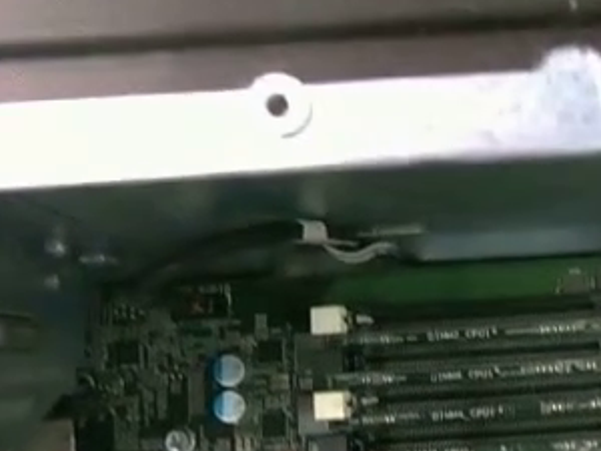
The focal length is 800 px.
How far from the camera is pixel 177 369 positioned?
21.2 cm

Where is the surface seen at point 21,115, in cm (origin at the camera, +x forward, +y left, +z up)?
(6.5, 2.1, 0.8)

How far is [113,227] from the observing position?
0.476 ft

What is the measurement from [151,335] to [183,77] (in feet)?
0.521

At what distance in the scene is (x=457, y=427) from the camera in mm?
200

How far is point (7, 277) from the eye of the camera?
136 millimetres

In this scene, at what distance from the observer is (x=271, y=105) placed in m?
0.063

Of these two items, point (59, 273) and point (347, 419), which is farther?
point (347, 419)

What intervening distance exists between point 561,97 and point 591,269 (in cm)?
15.5

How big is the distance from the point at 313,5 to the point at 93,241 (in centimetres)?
10.2

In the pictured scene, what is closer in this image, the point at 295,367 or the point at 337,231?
the point at 337,231

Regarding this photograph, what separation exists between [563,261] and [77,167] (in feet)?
0.529

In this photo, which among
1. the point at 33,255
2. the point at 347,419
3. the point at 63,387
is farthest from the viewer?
the point at 347,419

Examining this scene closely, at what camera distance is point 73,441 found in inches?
7.40

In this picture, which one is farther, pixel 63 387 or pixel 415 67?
pixel 63 387

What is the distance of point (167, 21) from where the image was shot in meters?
0.064

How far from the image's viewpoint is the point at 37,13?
0.065 m

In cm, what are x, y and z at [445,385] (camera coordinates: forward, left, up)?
(20.2, -3.8, -4.2)

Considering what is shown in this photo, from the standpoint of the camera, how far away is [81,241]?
0.502ft

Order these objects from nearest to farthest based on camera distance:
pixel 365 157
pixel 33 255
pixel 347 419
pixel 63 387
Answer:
pixel 365 157 < pixel 33 255 < pixel 63 387 < pixel 347 419

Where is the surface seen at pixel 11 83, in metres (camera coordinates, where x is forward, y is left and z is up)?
(0.065, 0.022, 0.011)

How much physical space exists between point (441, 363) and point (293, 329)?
40 mm
